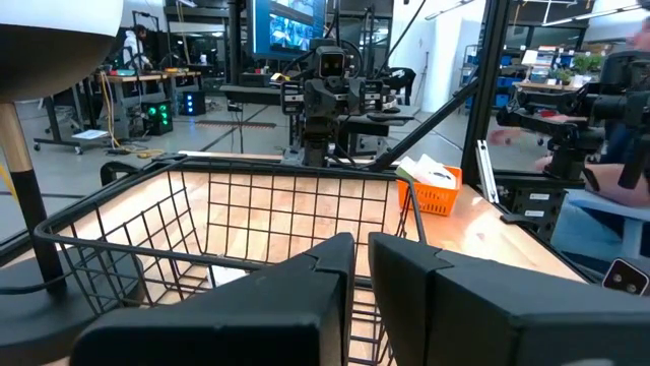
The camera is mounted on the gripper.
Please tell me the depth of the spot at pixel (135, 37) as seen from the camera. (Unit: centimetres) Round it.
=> approximately 431 cm
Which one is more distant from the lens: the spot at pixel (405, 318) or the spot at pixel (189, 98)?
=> the spot at pixel (189, 98)
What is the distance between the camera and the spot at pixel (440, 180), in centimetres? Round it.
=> approximately 59 cm
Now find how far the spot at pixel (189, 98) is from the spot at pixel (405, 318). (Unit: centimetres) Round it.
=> approximately 580 cm
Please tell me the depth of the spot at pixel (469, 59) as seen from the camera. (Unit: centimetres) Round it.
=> approximately 473 cm
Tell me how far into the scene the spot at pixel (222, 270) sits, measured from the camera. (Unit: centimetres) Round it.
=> approximately 40 cm
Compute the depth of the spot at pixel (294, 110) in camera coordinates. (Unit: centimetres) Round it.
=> approximately 60 cm
